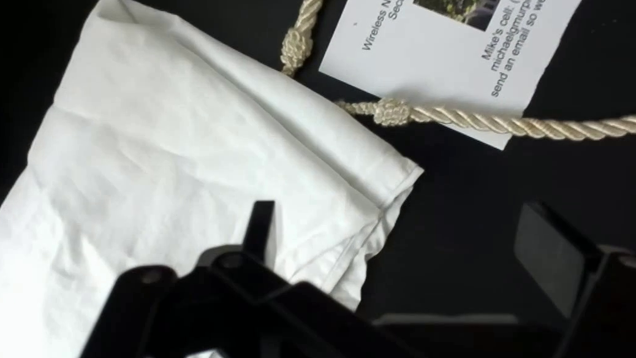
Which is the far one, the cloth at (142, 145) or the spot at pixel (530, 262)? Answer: the cloth at (142, 145)
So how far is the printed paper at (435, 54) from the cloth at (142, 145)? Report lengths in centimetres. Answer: 19.9cm
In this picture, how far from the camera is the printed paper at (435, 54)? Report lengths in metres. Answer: 0.284m
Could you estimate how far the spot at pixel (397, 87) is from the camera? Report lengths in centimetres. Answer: 29.0cm
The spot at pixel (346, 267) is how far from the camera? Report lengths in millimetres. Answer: 290mm
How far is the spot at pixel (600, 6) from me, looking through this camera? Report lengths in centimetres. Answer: 26.6cm
